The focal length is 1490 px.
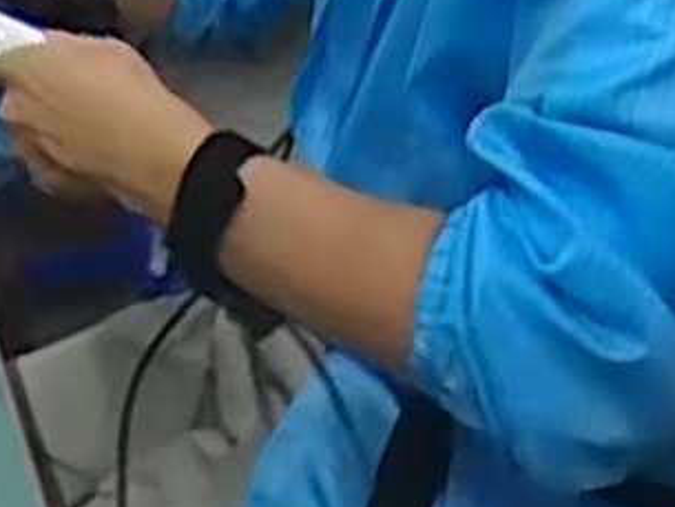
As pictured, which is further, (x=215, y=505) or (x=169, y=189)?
(x=215, y=505)

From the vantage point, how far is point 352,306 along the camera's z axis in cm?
63.5

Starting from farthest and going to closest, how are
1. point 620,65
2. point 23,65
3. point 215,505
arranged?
1. point 215,505
2. point 23,65
3. point 620,65

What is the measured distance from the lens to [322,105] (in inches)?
33.41

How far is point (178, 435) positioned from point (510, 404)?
0.33m

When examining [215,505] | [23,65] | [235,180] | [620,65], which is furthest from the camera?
[215,505]

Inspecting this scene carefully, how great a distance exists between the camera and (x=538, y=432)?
0.58 metres

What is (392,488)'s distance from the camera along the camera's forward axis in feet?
2.72

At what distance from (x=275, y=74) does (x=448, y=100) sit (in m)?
0.44

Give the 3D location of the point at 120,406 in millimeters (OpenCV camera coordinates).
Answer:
(-124, 88, 846)

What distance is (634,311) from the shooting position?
56.8 cm

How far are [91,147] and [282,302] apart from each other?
0.12 m

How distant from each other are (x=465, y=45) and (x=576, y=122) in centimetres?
6.6

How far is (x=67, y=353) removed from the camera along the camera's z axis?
860mm

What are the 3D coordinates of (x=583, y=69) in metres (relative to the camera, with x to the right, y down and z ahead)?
(0.090, -0.068, 0.571)

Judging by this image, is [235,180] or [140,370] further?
[140,370]

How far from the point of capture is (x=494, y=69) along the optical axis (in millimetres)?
610

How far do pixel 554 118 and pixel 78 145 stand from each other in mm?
231

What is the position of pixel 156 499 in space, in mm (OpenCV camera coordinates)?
(-102, 138, 826)

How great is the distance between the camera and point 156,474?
0.83 m

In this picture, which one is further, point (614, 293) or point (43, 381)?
point (43, 381)

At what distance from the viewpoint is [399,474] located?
82.3cm

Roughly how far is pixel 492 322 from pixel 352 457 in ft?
0.73
